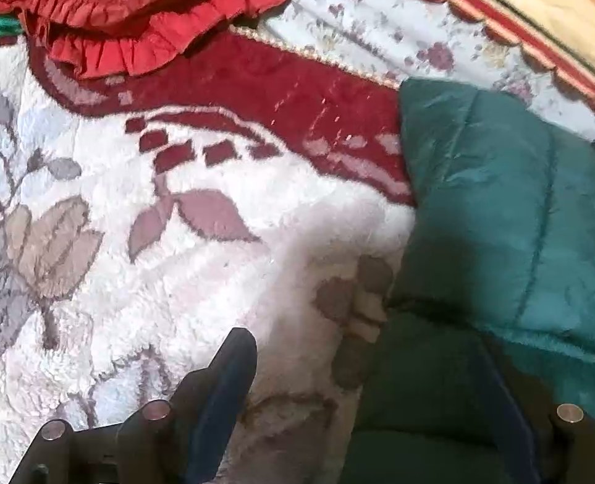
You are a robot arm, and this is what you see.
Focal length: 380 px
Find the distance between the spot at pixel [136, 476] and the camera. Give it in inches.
2.3 in
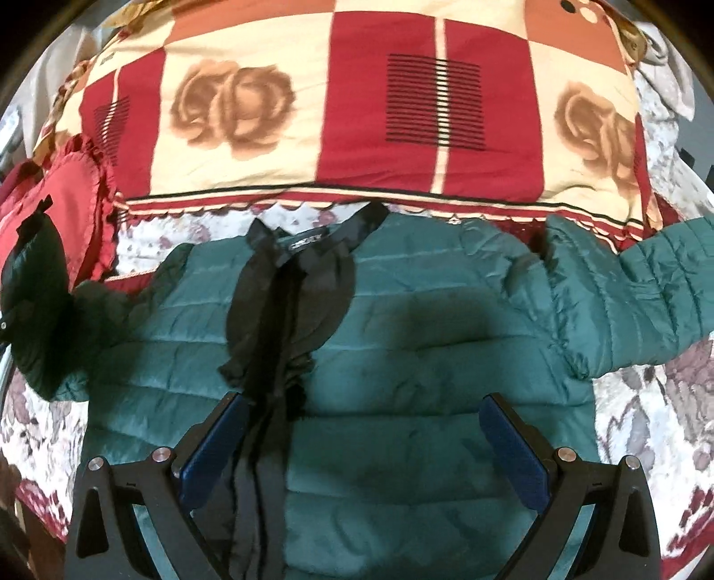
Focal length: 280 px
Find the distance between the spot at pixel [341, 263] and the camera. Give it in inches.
9.9 in
